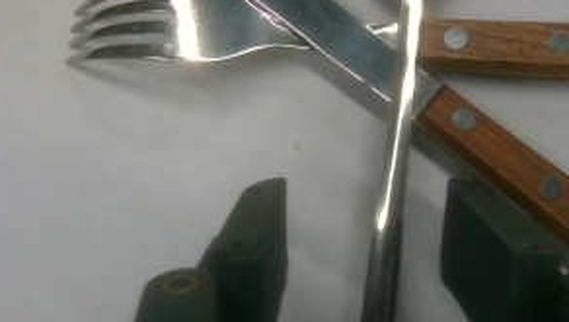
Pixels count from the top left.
Question: Estimate depth: the wood-handled knife at pixel [304, 6].
Answer: 4.7 inches

Question: Can you tell how far the fork at pixel [178, 22] is from the camera?
Answer: 4.7 inches

Question: What's nearer the camera in this picture, pixel [69, 186] or the metal spoon at pixel [396, 143]?
Answer: the metal spoon at pixel [396, 143]

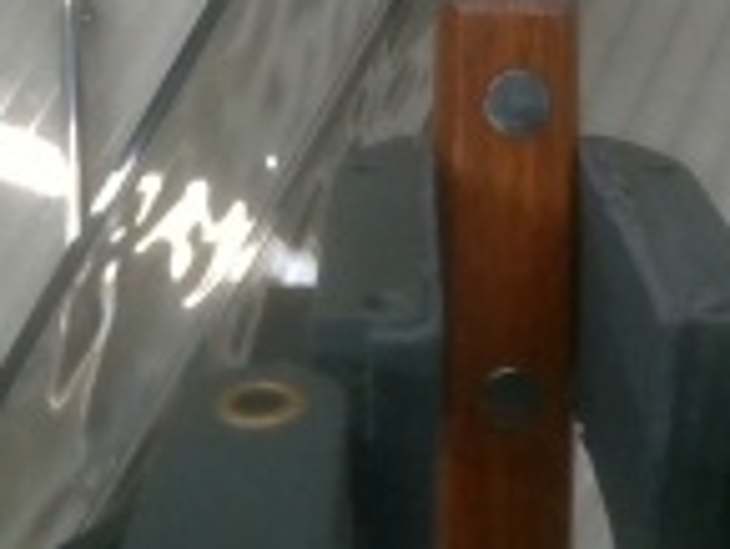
Question: Estimate depth: pixel [712, 168].
Answer: 8.8 inches

Question: Can you tell how far pixel [505, 395] is from the camera?
Answer: 3.5 inches

Question: What's nearer the camera in this picture, pixel [551, 148] or pixel [138, 93]?
Answer: pixel [551, 148]

